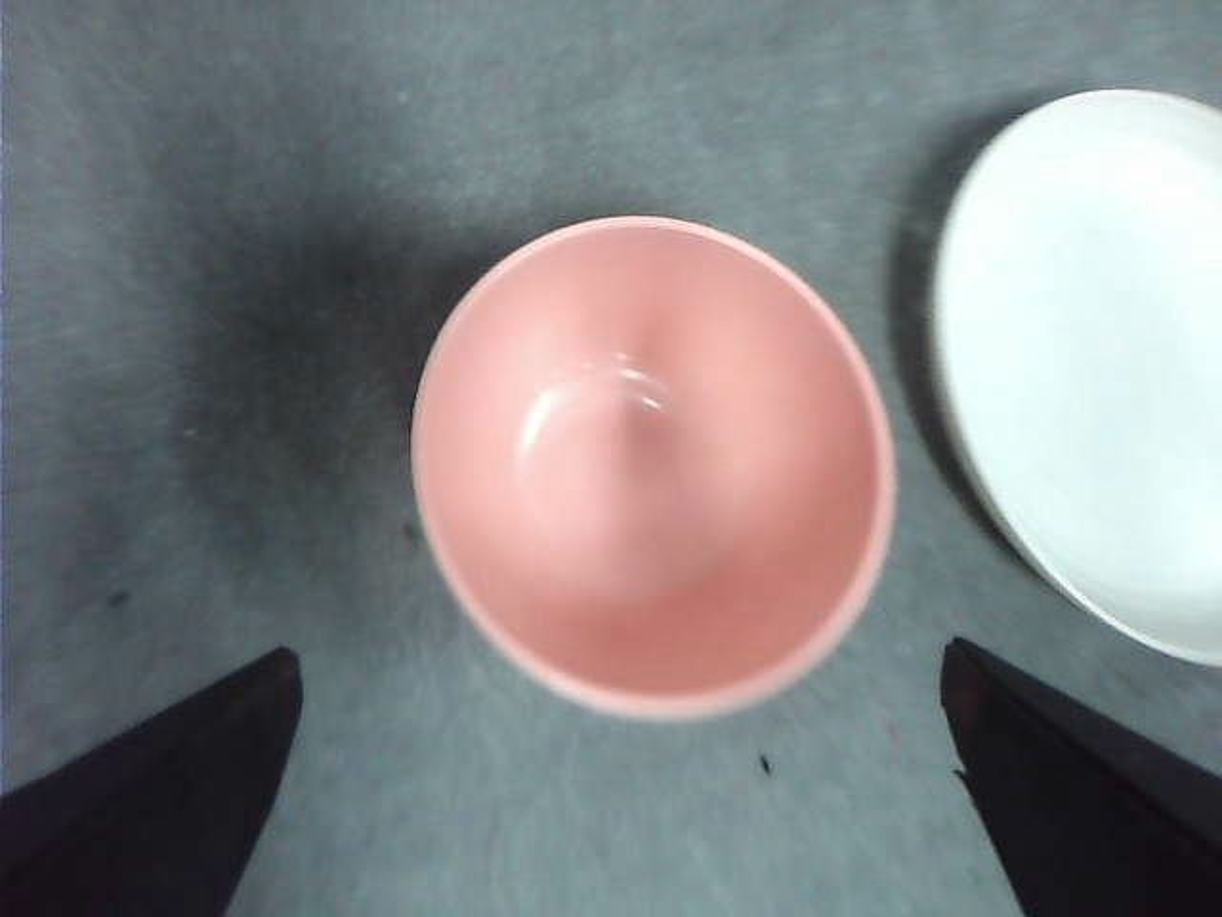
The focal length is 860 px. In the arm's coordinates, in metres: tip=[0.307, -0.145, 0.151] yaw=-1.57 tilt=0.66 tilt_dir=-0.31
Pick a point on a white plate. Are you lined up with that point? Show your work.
White plate: pixel (1079, 258)
Where the gripper would land if lowered vertically: (553, 678)
Error right in the picture ≈ 0.198 m
Error up in the picture ≈ 0.149 m
Picture right, in the arm's axes = (cos(yaw), sin(yaw)) = (cos(-1.57), sin(-1.57)) = (0.001, -1.000)
Picture up, in the arm's axes = (-sin(yaw), cos(yaw)) = (1.000, 0.001)
Move = error right × picture right + error up × picture up = 0.198 × (0.001, -1.000) + 0.149 × (1.000, 0.001) = (0.149, -0.198) m
New position = tip + move = (0.307, -0.145) + (0.149, -0.198) = (0.456, -0.343) m
Distance to move = √(0.149² + (-0.198)²) = 0.248 m
Lined up (within 0.02 m)? 0.248 ≥ 0.02, so no
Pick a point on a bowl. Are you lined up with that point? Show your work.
Bowl: pixel (655, 463)
Where the gripper would land if lowered vertically: (553, 678)
Error right in the picture ≈ 0.038 m
Error up in the picture ≈ 0.064 m
Picture right, in the arm's axes = (cos(yaw), sin(yaw)) = (cos(-1.57), sin(-1.57)) = (0.001, -1.000)
Picture up, in the arm's axes = (-sin(yaw), cos(yaw)) = (1.000, 0.001)
Move = error right × picture right + error up × picture up = 0.038 × (0.001, -1.000) + 0.064 × (1.000, 0.001) = (0.064, -0.038) m
New position = tip + move = (0.307, -0.145) + (0.064, -0.038) = (0.371, -0.183) m
Distance to move = √(0.064² + (-0.038)²) = 0.074 m
Lined up (within 0.02 m)? 0.074 ≥ 0.02, so no
